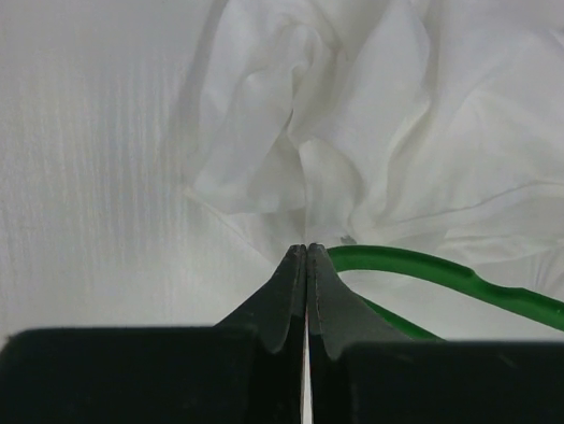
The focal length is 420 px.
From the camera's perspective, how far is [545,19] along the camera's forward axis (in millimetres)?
232

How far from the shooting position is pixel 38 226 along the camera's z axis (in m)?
0.188

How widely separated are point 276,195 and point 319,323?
10.9 centimetres

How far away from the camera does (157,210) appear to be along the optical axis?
0.657 feet

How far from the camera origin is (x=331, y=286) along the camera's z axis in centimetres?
10.2

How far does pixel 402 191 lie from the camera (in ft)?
0.676

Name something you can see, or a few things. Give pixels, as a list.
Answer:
- hanger (471, 281)

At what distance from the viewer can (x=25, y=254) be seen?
190 millimetres

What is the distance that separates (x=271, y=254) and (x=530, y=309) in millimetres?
124

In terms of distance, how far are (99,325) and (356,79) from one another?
0.166 metres

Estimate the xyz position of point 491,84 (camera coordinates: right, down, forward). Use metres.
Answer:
(0.101, -0.061, 0.194)

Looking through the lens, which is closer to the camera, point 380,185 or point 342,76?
point 342,76

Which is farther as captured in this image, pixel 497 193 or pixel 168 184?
pixel 497 193

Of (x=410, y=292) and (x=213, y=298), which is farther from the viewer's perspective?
(x=410, y=292)

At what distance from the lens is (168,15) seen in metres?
0.180

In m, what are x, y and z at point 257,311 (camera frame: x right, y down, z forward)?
(-0.005, 0.021, 0.088)

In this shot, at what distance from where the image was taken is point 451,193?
213 millimetres

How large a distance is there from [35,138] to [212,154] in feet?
0.248
